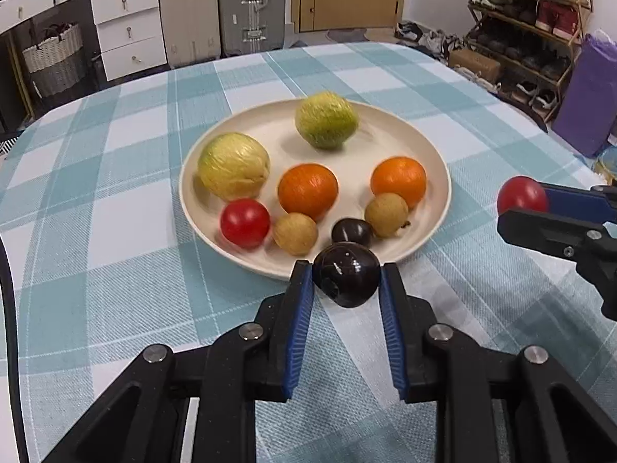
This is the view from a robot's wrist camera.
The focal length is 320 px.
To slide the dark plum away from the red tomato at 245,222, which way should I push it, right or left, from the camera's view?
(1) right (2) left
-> 1
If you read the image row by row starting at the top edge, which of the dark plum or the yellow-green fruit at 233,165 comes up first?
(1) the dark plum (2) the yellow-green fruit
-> 2
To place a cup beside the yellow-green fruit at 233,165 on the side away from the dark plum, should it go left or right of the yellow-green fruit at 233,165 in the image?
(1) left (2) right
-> 1
